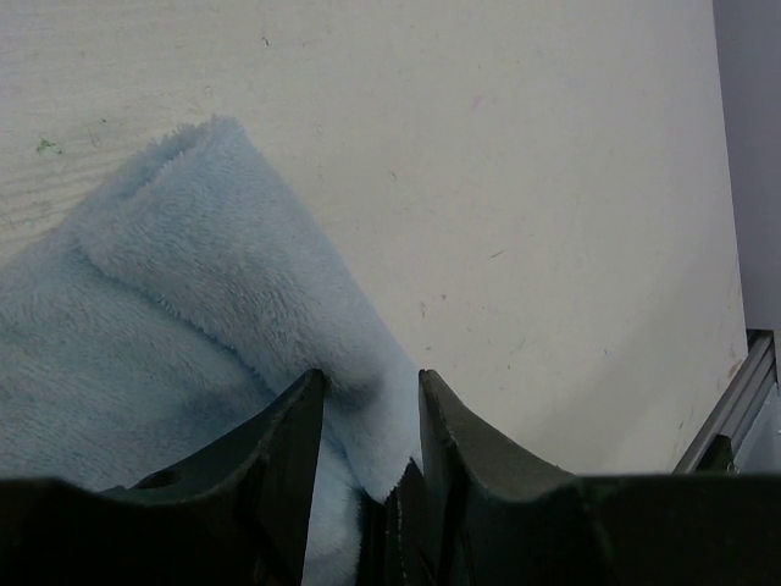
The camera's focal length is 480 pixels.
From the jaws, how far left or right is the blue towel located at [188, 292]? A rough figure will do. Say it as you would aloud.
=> five centimetres to the left
